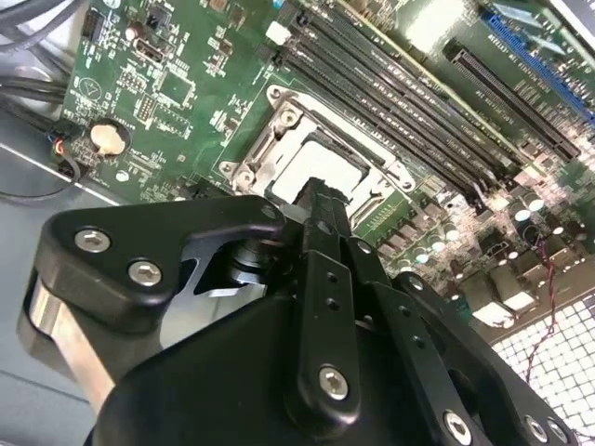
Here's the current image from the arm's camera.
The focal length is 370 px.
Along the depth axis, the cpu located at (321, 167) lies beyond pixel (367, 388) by 13.8 centimeters.
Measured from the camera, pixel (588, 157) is 20.1 centimeters away.
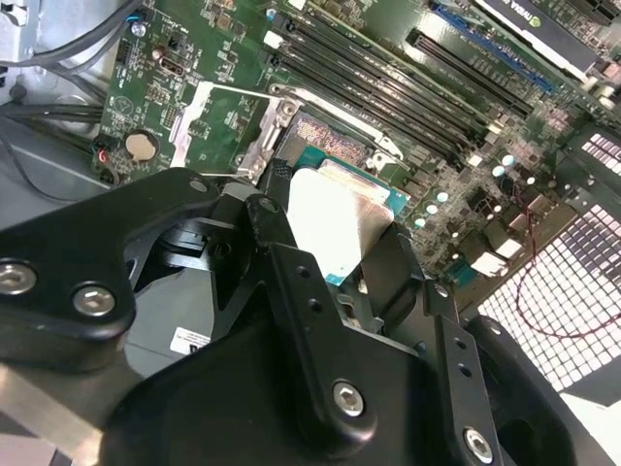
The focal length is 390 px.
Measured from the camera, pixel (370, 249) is 15.4 centimeters away.
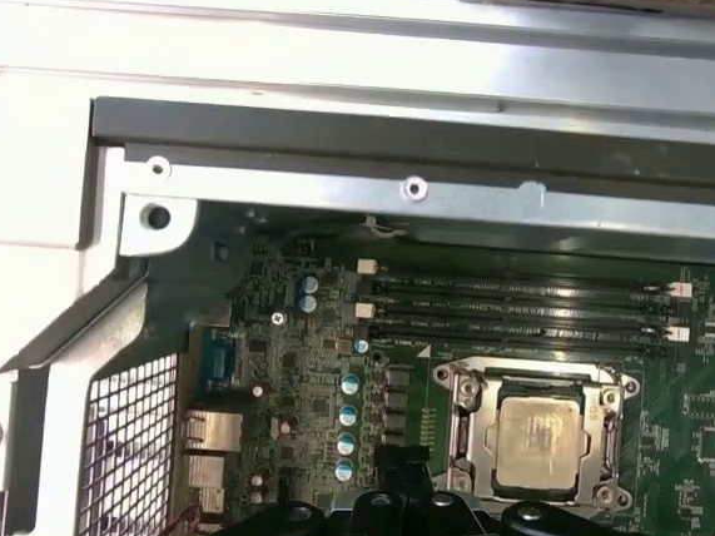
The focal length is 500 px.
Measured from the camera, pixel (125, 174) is 9.8 centimeters away.
